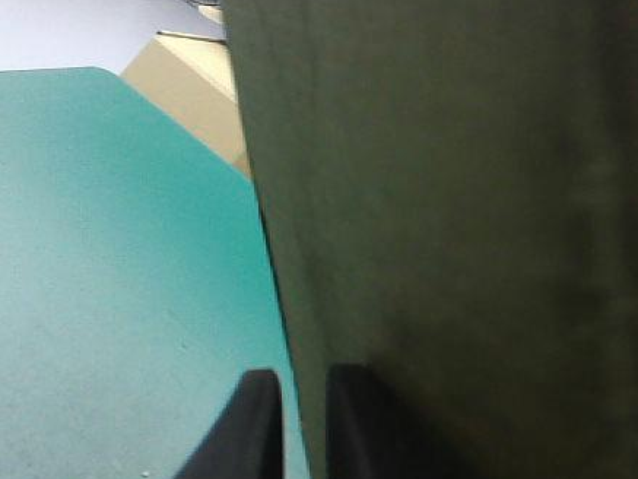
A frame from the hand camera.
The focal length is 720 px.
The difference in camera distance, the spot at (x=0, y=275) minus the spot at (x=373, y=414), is 437 mm.
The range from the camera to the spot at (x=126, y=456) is 461 mm.
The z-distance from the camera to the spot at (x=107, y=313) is 565 mm.
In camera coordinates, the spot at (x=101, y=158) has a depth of 767 mm.
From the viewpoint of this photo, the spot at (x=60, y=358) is 500 mm away.
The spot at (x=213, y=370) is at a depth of 578 mm.
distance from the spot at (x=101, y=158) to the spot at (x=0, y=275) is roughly 259 mm
